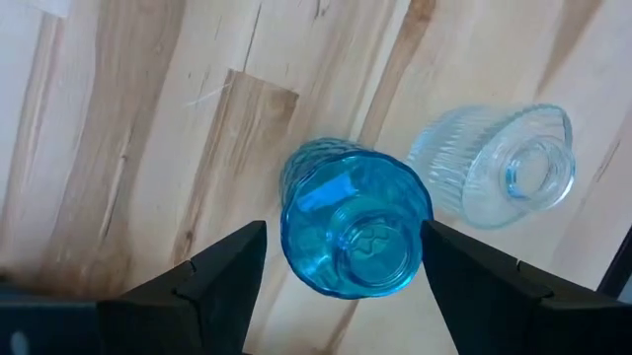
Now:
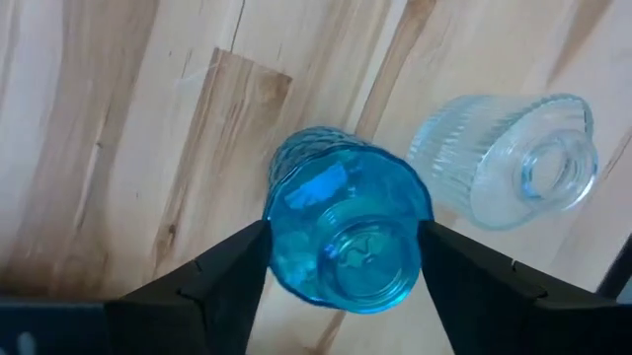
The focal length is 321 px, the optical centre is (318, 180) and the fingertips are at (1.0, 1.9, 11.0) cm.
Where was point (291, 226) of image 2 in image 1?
[306, 223]
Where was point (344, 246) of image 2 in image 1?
[355, 238]
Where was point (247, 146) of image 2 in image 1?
[258, 157]
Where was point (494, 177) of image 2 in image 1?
[483, 180]
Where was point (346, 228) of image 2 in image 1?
[355, 221]
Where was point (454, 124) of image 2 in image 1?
[448, 134]
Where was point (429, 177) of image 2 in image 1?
[426, 182]
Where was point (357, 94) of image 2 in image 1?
[359, 107]
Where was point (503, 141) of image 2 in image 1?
[489, 147]
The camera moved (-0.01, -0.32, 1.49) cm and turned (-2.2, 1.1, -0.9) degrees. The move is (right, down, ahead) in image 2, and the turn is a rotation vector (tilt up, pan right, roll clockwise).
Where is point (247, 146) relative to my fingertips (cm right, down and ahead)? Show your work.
Match in image 1: (258, 157)
Lens distortion: small
Without the rotation = (258, 157) rotated by (2.2, -1.1, 0.9) degrees = (252, 143)
Shift in x = 252 - 247 = 5 px, too small to triangulate
Estimated depth ~ 18.4 cm
Right of the camera = (x - centre x) * depth / focal length = (247 - 318) * 18.4 / 321 = -4.1 cm
Down from the camera = (y - centre y) * depth / focal length = (146 - 180) * 18.4 / 321 = -1.9 cm
From the fingertips = (right, down, depth) - fingertips = (-4.1, -1.9, 18.4) - (1.0, 1.9, 11.0) = (-5.1, -3.8, 7.4) cm
Between the fingers? no
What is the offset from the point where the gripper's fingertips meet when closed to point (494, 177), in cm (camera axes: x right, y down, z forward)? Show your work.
Match in image 1: (483, 180)
Lens distortion: small
Without the rotation = (483, 180) rotated by (2.2, -1.1, 0.9) degrees = (475, 170)
Shift in x = 475 - 494 = -19 px
Pixels from centre = 475 - 318 = 157 px
Depth = (focal length * move right - pixels from centre * move ahead) / shift = (321 * (-0.01) - 157 * 1.49) / (-19) = (-3.21 - 233.93) / (-19) = -237.14 / (-19) = 12.5 cm
Right of the camera = (x - centre x) * depth / focal length = (494 - 318) * 12.5 / 321 = 6.9 cm
Down from the camera = (y - centre y) * depth / focal length = (177 - 180) * 12.5 / 321 = -0.1 cm
From the fingertips = (right, down, depth) - fingertips = (6.9, -0.1, 12.5) - (1.0, 1.9, 11.0) = (5.9, -2.0, 1.5) cm
Between the fingers? no
